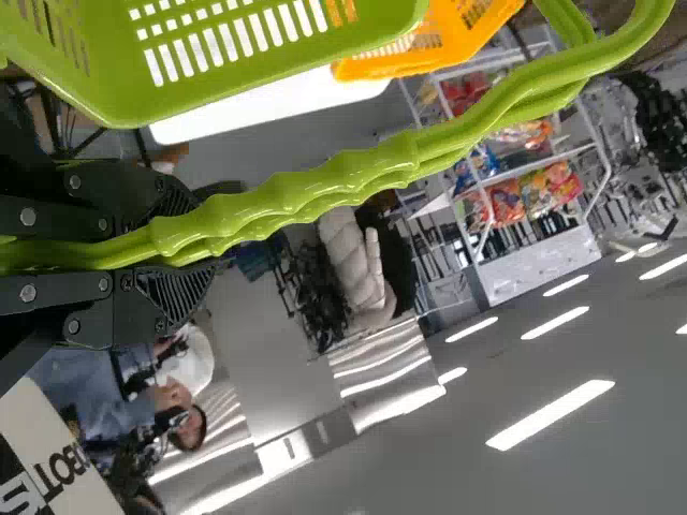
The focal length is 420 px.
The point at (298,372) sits 16.6 ft from the camera.
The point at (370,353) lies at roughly 13.5 ft from the camera.
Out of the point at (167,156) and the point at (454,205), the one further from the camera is the point at (167,156).
